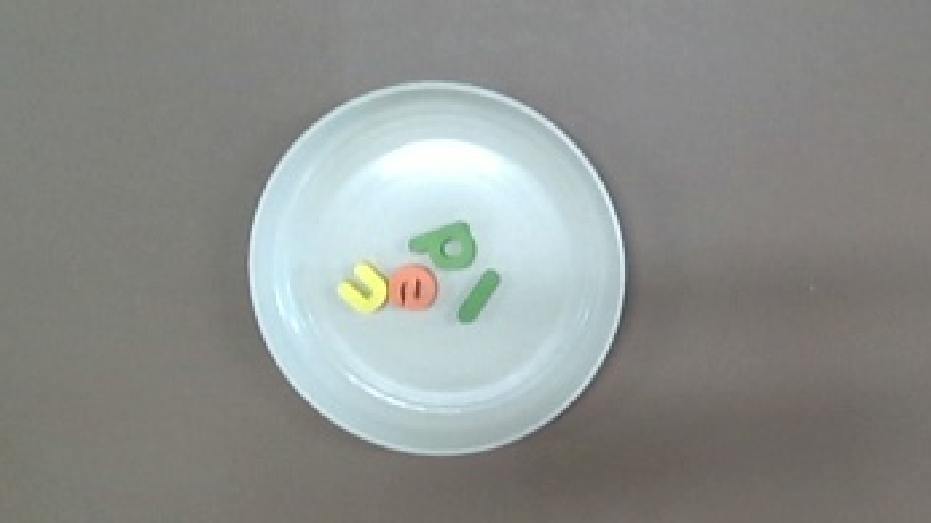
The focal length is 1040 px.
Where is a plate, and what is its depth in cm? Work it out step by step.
Location: (433, 266)
Opposite edges: (250, 269), (623, 269)
Apparent span = 623 - 250 = 373 px
Physical span ≈ 19.7 cm
Depth = focal length · physical span / apparent span = 1040 · 19.7 / 373 = 54.9 cm
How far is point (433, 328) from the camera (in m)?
0.570
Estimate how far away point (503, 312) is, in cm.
57.0
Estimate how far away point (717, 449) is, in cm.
58.5
